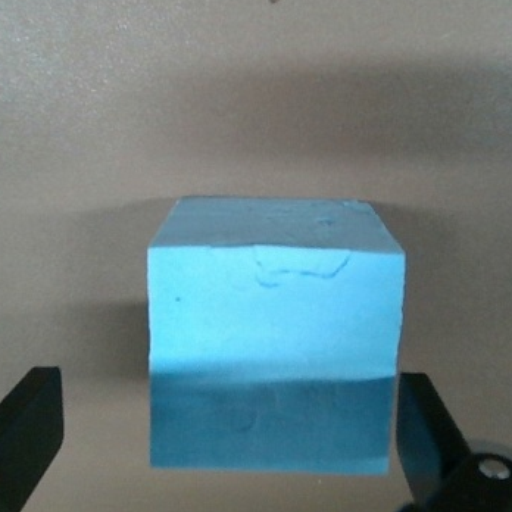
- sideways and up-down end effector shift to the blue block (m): 0.013 right, 0.042 up
